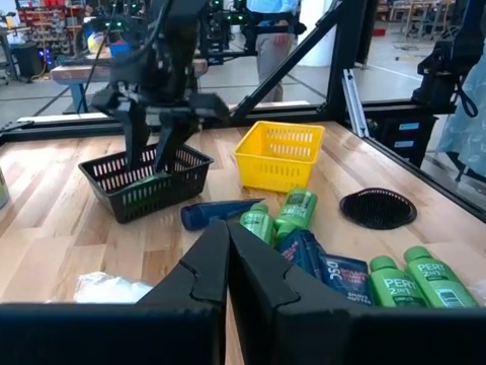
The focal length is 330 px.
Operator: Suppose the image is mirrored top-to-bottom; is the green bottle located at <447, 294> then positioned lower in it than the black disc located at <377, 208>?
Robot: no
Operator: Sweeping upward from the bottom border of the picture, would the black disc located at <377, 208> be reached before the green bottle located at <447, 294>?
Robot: no
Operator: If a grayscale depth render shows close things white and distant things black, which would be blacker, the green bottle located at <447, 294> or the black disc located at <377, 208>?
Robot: the black disc
